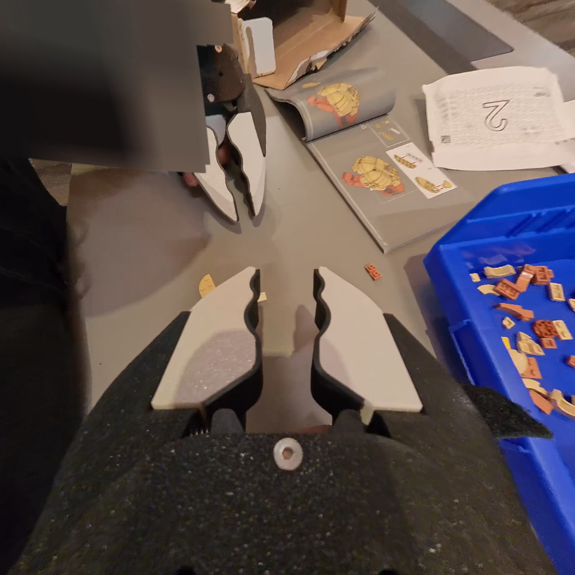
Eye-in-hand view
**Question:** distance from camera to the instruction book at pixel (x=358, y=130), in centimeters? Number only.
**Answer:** 32.1

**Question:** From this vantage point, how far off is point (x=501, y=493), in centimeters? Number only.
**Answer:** 4.8

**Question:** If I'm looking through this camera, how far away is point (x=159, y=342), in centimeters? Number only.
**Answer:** 8.0

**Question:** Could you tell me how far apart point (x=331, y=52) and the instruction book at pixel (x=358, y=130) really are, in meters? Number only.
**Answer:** 0.177

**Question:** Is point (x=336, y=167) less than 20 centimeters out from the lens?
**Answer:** Nope

